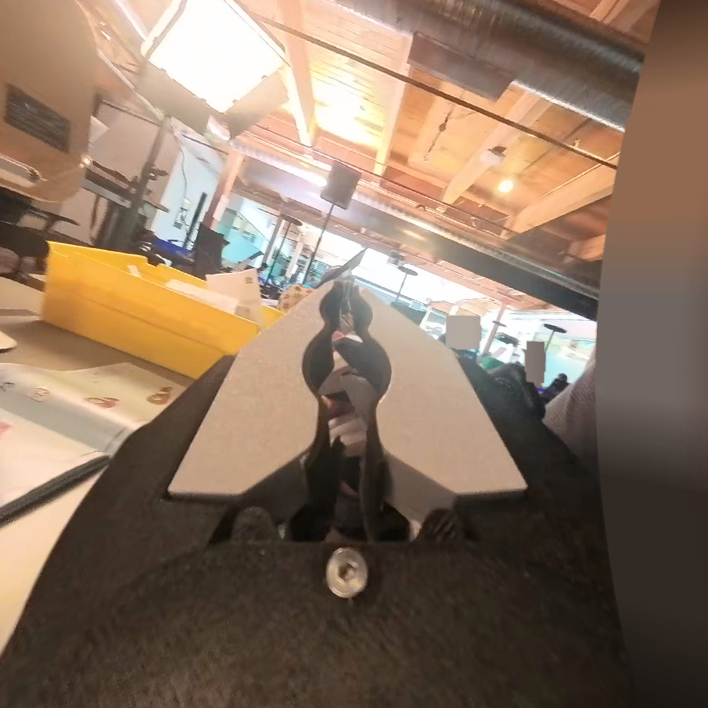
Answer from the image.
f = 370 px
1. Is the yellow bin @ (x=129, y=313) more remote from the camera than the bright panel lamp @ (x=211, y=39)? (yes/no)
no
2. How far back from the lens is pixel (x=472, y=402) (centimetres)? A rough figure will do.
8 cm
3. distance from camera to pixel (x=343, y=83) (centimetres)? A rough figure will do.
417 cm
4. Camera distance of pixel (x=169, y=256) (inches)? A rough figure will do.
142 in
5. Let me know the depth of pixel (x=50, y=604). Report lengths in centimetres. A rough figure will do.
5 cm
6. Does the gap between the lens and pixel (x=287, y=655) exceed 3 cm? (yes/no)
yes
